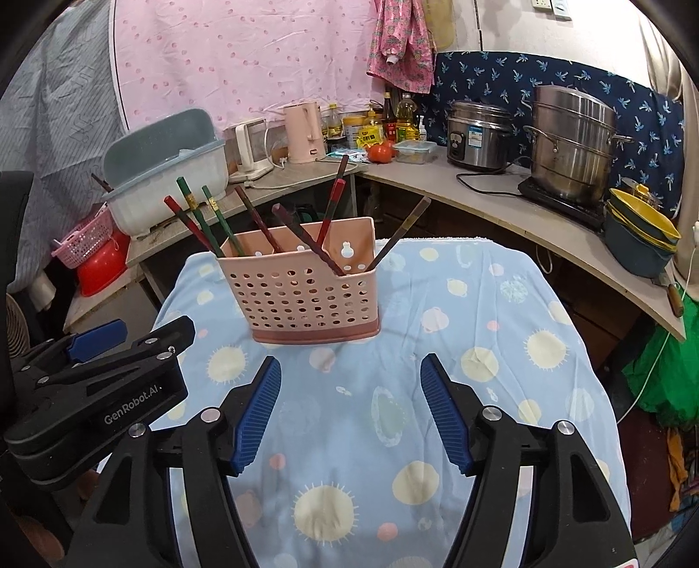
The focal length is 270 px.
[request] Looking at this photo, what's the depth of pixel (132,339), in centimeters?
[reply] 64.7 cm.
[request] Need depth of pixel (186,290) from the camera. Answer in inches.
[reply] Roughly 18.8 in from the viewpoint.
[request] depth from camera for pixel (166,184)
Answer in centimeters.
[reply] 57.7 cm or so.
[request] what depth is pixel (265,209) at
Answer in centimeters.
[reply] Estimated at 89.3 cm.
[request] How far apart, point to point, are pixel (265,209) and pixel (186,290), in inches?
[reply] Roughly 20.0 in.
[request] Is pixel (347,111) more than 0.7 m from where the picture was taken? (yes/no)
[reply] Yes
